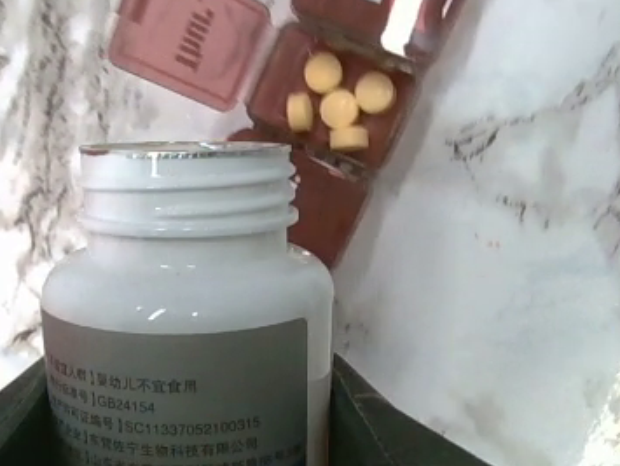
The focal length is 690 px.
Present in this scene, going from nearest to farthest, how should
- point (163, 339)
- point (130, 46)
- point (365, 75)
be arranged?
point (163, 339) < point (130, 46) < point (365, 75)

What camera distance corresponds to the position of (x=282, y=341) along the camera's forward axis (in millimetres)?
100

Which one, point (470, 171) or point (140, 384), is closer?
point (140, 384)

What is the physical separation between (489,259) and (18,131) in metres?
0.151

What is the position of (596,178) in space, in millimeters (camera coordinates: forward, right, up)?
(181, 71, 13)

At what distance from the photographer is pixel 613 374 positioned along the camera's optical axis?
181 mm

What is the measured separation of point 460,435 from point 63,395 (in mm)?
122

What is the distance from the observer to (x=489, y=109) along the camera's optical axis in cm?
18.6

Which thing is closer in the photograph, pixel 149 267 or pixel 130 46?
pixel 149 267

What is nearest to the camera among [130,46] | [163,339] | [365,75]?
[163,339]

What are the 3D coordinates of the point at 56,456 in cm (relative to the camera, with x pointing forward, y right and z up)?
(10.9, -4.2, -3.8)

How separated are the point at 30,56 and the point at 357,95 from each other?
11.0 cm

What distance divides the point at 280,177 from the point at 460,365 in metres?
0.104

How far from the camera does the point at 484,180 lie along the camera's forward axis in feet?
0.613

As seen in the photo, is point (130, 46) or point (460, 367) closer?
point (130, 46)

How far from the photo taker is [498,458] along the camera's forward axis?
187 millimetres

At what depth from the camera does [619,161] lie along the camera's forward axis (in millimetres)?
180

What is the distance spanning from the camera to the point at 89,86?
8.33 inches

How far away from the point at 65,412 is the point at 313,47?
0.370ft

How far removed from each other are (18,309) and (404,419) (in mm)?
161

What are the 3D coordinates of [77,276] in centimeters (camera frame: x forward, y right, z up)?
(10.1, -3.5, -0.7)

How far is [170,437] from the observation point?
3.78 inches

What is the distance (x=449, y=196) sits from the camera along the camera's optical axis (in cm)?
18.9
